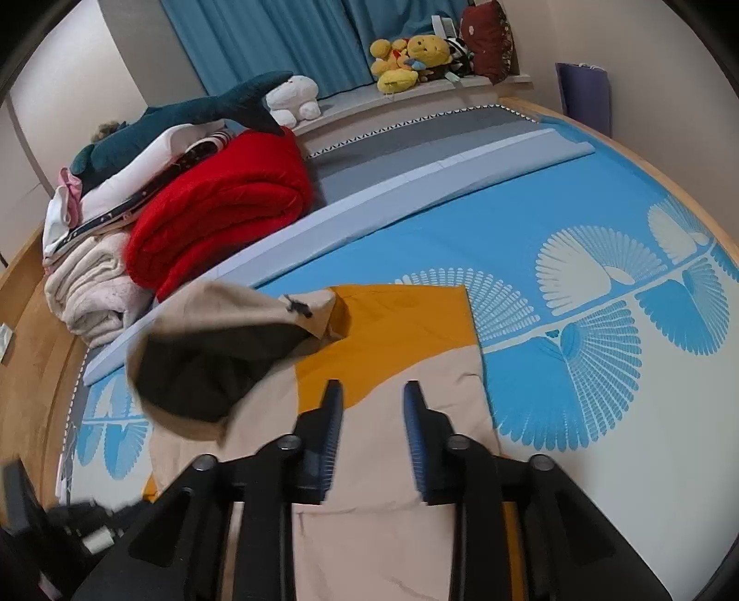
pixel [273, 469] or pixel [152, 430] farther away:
pixel [152, 430]
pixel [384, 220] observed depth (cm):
55
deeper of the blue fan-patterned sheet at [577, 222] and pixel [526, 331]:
blue fan-patterned sheet at [577, 222]
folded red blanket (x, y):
[222, 212]
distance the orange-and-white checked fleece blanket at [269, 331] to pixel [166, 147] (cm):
No orange-and-white checked fleece blanket visible.
